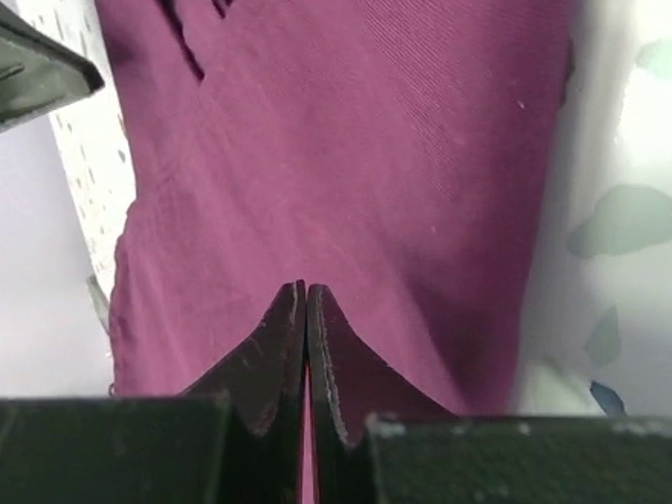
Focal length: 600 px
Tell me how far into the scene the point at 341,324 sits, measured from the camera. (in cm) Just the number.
11.4
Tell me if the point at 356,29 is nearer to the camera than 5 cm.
no
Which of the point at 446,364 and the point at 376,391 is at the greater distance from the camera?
point at 446,364
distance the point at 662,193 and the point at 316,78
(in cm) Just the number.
8.8
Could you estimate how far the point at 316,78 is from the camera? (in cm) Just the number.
15.3
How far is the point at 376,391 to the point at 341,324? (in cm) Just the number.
3.2
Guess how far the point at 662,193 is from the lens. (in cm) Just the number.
9.7
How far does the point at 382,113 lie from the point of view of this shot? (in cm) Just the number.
13.6
